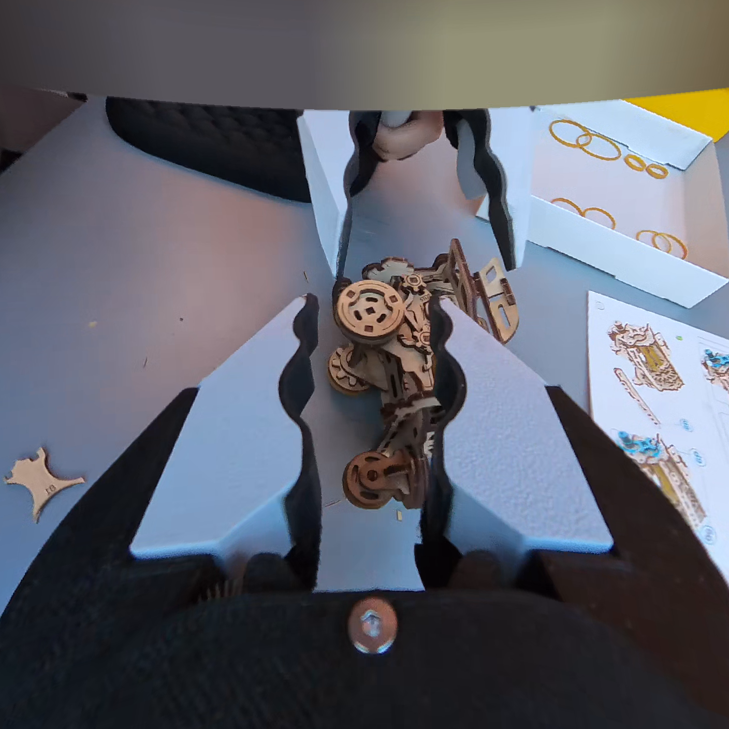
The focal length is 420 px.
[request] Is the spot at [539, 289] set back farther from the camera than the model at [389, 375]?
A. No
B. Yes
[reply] B
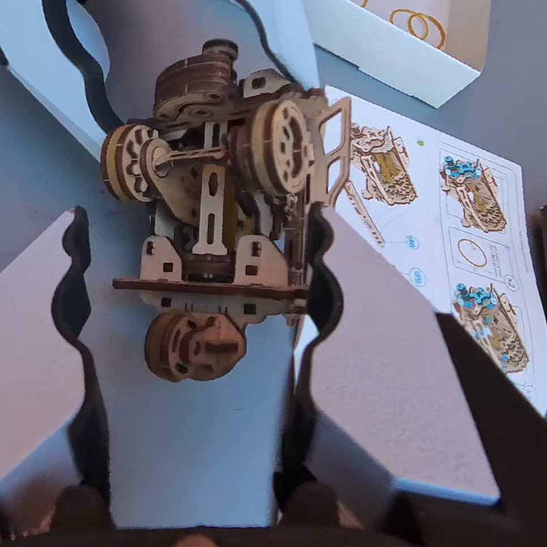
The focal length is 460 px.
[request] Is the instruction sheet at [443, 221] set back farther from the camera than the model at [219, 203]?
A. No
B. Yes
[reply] B
